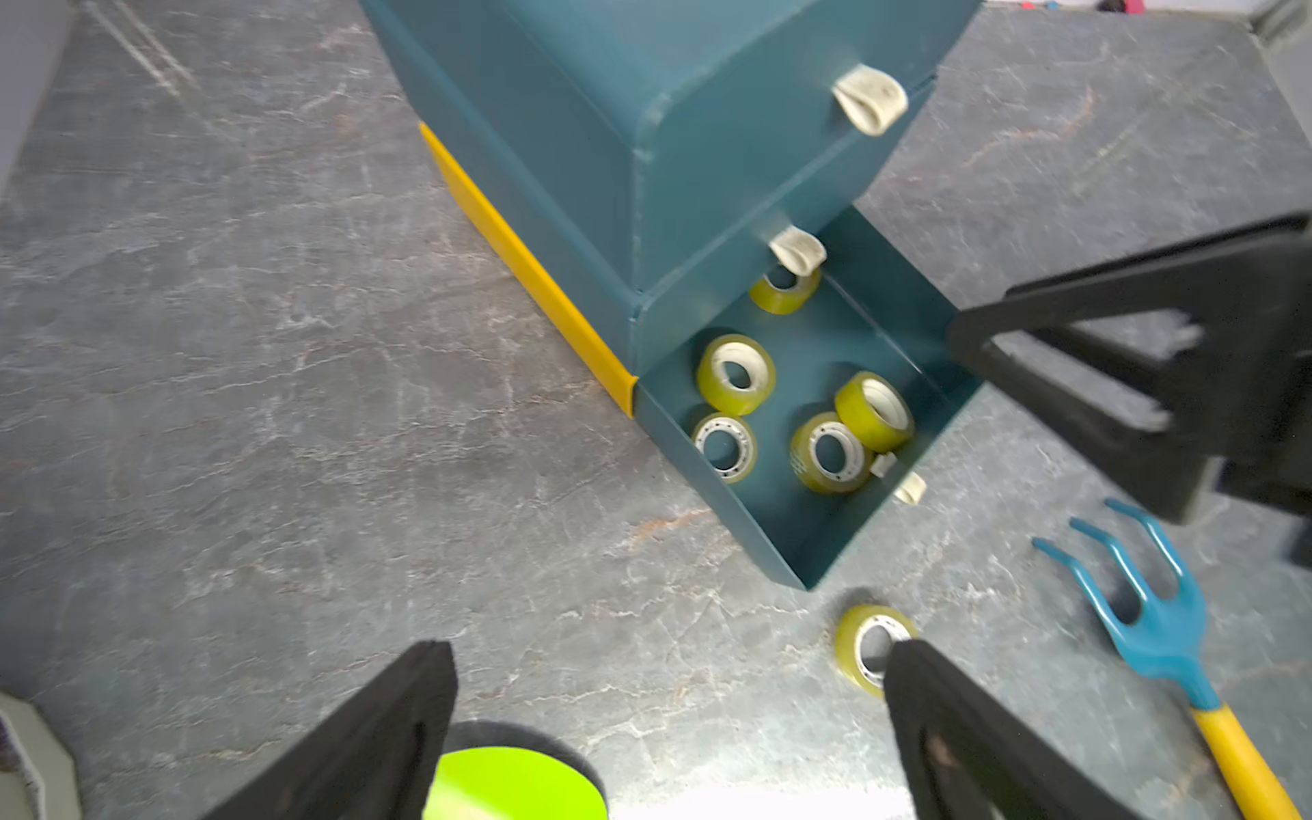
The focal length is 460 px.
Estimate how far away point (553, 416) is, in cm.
30.6
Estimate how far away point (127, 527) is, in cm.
26.9
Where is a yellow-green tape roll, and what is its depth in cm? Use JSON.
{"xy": [831, 482], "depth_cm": 28.9}
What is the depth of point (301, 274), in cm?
32.1
